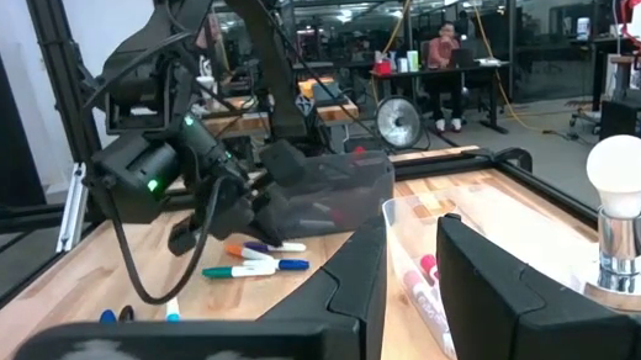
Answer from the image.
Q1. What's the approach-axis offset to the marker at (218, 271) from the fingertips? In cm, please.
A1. Approx. 31.2 centimetres.

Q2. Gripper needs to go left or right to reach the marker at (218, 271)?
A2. The answer is left.

